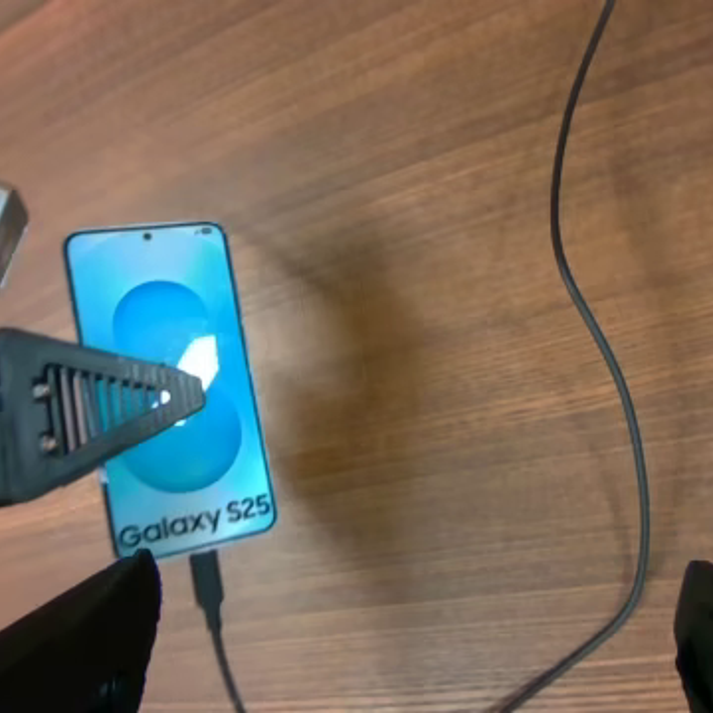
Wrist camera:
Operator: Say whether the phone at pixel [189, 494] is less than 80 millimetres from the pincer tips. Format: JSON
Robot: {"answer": false}
